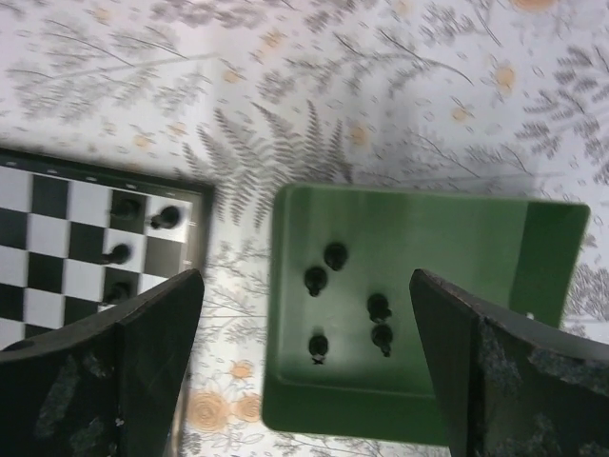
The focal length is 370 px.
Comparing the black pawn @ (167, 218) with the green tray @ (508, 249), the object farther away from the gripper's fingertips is the green tray.
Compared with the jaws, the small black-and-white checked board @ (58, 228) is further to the left in the image.
